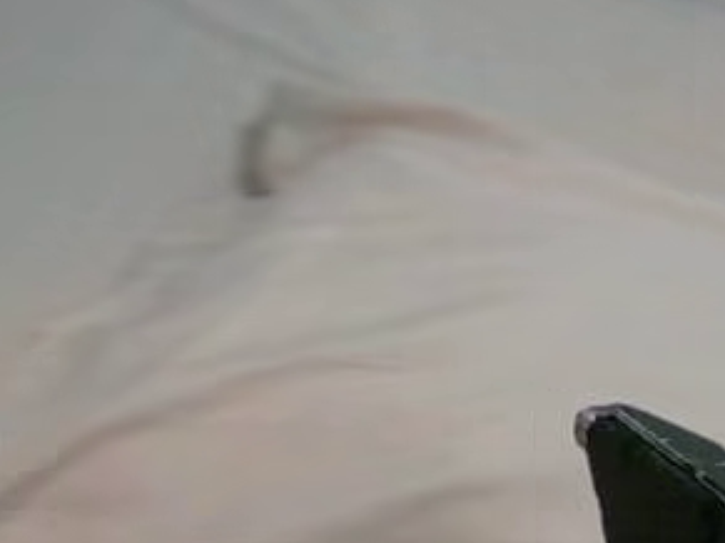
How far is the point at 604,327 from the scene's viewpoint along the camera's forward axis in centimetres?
46.6

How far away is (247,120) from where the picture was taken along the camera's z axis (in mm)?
782

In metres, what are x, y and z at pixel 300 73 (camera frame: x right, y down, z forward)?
(-0.051, -0.156, 0.821)

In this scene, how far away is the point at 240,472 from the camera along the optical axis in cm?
41.9

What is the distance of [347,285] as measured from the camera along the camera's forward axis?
1.557 ft

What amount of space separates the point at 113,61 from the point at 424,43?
0.254 meters

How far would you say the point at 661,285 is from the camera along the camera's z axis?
50.0 cm

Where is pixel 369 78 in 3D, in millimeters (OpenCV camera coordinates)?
(4, -152, 825)

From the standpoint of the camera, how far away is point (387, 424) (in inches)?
16.64

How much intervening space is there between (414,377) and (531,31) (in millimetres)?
538

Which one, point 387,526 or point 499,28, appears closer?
point 387,526

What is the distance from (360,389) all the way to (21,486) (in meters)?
0.152

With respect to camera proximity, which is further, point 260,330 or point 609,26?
point 609,26

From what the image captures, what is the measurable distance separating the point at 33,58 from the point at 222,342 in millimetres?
437

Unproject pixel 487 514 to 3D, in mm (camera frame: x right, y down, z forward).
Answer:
(46, 92, 396)

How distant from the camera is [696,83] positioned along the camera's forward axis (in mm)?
895

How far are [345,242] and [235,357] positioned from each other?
0.269 feet

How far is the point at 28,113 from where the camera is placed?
29.94 inches

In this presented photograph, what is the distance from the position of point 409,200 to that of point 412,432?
13.7 centimetres

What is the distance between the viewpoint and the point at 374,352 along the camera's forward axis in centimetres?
44.5

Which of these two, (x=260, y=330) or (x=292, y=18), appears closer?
(x=260, y=330)
